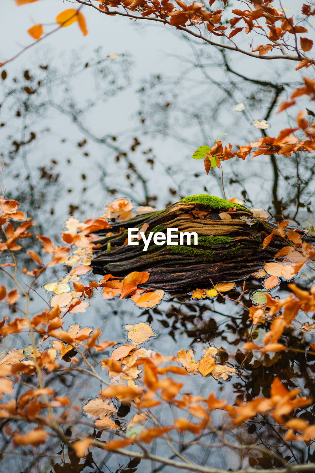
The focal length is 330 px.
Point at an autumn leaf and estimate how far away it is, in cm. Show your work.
Position in the image: (99, 408)
Opposite edges: (83, 408), (115, 408)
Apparent span = 115 - 83 = 32 px
Real span ≈ 6.6 cm
Distance = focal length × real span / apparent span = 330 × 6.6 / 32 = 68.1 cm
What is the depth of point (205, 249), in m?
0.984
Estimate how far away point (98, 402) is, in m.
0.681
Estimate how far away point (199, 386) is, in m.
0.704
